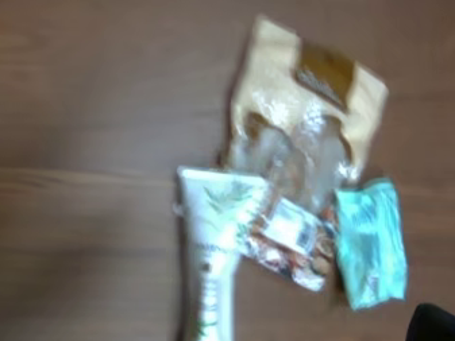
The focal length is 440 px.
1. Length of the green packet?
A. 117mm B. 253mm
A
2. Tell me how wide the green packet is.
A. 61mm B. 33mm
A
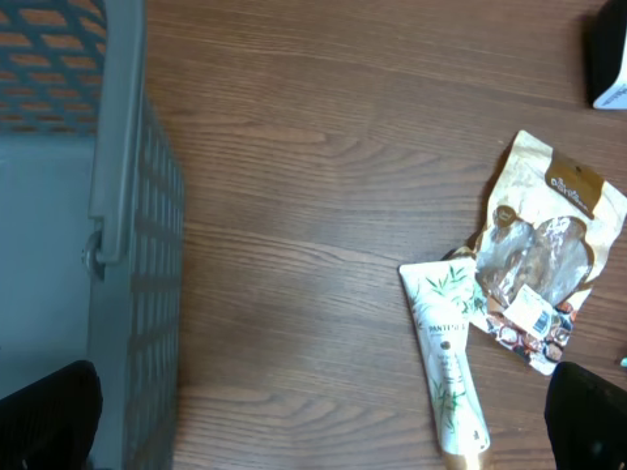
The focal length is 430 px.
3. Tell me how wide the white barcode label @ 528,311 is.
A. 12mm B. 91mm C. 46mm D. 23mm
C
